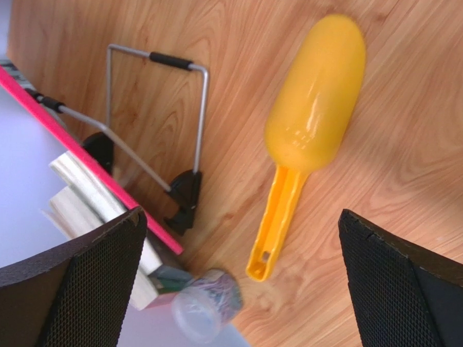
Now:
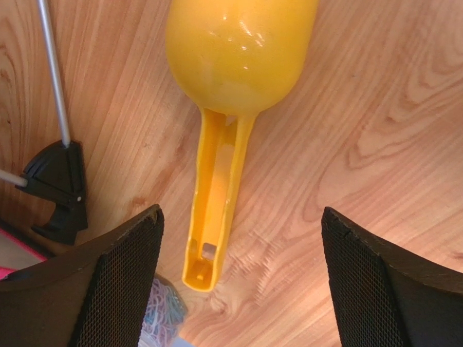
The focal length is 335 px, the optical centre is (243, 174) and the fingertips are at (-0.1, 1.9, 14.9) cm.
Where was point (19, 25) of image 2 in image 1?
[187, 104]
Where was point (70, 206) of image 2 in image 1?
[187, 211]
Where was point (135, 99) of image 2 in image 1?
[240, 152]
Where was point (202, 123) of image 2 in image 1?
[276, 172]
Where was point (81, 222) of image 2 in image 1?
[190, 223]
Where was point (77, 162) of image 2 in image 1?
[198, 184]
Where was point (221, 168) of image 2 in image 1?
[283, 201]
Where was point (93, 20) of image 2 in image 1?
[227, 107]
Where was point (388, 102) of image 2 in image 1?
[388, 178]
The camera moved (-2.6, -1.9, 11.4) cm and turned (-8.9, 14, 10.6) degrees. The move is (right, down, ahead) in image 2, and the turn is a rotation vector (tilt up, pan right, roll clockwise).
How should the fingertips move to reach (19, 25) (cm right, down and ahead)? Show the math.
Same point in image 1: (187, 104)
Lens distortion: small
Without the rotation = (187, 104) rotated by (8.9, -14, -10.6) degrees = (74, 61)
Shift in x = 74 − 19 = 55 px
Pixels from centre = 74 − 243 = -169 px
Depth = (focal length × move right − pixels from centre × move ahead) ÷ shift = (335 × (-2.6) − (-169) × 11.4) ÷ 55 = (-871 − (-1926.6)) ÷ 55 = 1055.6 ÷ 55 = 19.2 cm
Right of the camera ≈ -13.0 cm
Down from the camera ≈ -8.7 cm
Offset = (right, down, depth) − fingertips = (-13.0, -8.7, 19.2) − (-0.1, 1.9, 14.9) = (-12.9, -10.6, 4.3) cm
Would closing now pinch that exact spot? no
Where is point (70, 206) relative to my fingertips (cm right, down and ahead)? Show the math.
Same point in image 1: (187, 211)
Lens distortion: small
Without the rotation = (187, 211) rotated by (8.9, -14, -10.6) degrees = (102, 178)
Shift in x = 102 − 70 = 32 px
Pixels from centre = 102 − 243 = -141 px
Depth = (focal length × move right − pixels from centre × move ahead) ÷ shift = (335 × (-2.6) − (-141) × 11.4) ÷ 32 = (-871 − (-1607.4)) ÷ 32 = 736.4 ÷ 32 = 23.0 cm
Right of the camera = (x − centre x) × depth ÷ focal length = (70 − 243) × 23.0 ÷ 335 = -11.9 cm
Down from the camera = (y − centre y) × depth ÷ focal length = (206 − 174) × 23.0 ÷ 335 = 2.2 cm
Offset = (right, down, depth) − fingertips = (-11.9, 2.2, 23.0) − (-0.1, 1.9, 14.9) = (-11.8, 0.3, 8.1) cm
Would closing now pinch that exact spot? no
